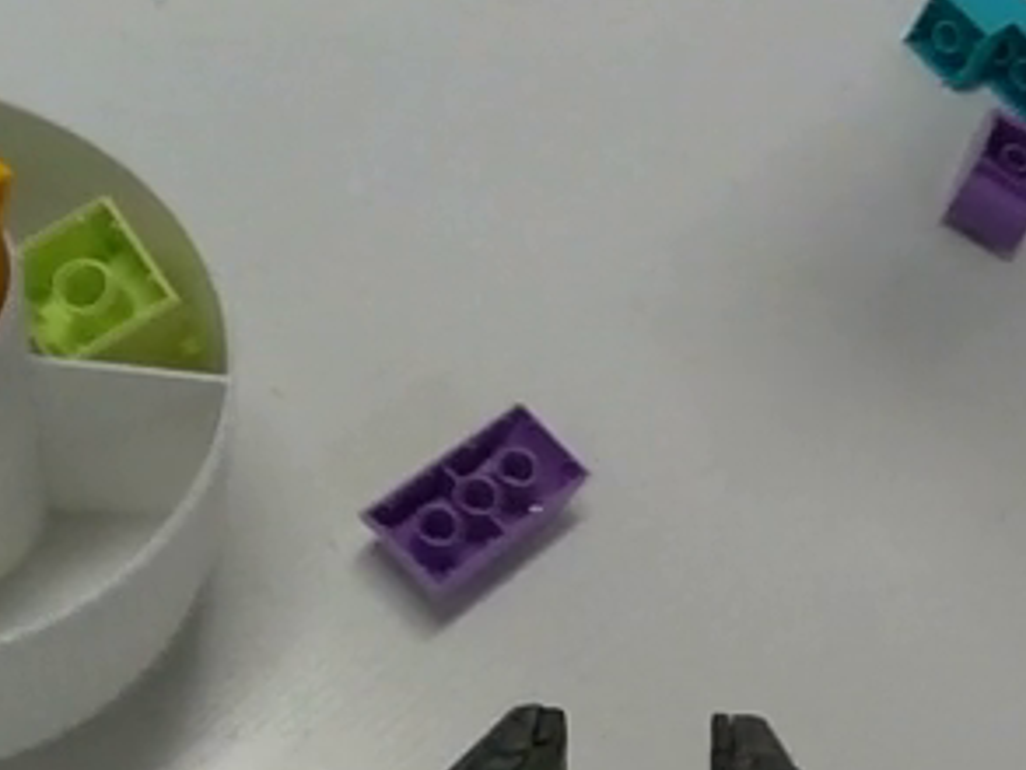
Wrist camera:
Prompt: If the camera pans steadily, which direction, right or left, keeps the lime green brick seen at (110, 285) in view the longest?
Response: left

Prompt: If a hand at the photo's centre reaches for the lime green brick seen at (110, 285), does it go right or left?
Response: left

